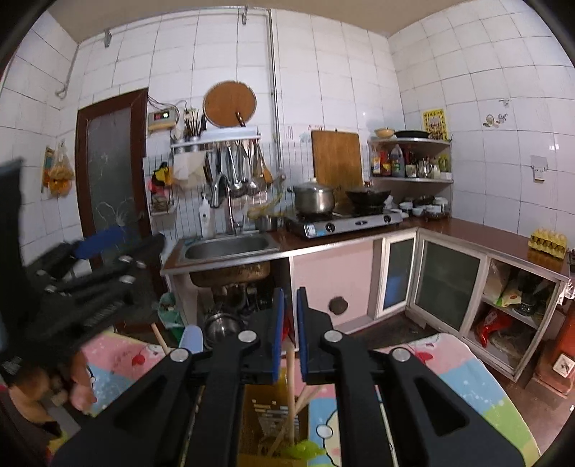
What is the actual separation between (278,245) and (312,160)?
0.800 metres

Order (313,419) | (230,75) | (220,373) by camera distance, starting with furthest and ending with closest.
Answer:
1. (230,75)
2. (313,419)
3. (220,373)

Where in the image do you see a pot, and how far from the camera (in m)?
(314, 199), 1.231 m

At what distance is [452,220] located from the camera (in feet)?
4.742

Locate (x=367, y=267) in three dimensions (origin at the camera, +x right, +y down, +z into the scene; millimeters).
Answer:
(499, 200, 1317)

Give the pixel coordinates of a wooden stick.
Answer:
(159, 339)

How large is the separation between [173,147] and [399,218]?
5.018ft

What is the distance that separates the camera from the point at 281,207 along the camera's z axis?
1.563m

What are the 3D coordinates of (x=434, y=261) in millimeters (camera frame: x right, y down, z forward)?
(958, 169, 1215)

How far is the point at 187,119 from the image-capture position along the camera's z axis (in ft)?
3.933

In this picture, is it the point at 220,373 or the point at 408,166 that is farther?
the point at 408,166

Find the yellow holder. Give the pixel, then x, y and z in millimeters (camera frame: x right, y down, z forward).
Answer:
(266, 412), at (-25, 202, 192)

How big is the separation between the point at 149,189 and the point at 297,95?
1.266 metres

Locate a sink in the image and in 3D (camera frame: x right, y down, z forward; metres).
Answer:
[226,248], at (-0.326, 0.064, 1.144)

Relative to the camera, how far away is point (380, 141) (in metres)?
1.615

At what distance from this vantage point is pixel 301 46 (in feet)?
4.388

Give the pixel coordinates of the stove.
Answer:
[345,220]

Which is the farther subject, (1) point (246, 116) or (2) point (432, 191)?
(2) point (432, 191)

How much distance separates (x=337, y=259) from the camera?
1216 millimetres

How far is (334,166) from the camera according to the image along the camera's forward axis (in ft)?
5.355

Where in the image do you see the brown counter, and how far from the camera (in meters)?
(478, 234), 1.036 meters

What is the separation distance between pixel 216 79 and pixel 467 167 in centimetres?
201.8

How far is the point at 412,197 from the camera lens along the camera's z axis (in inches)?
73.35
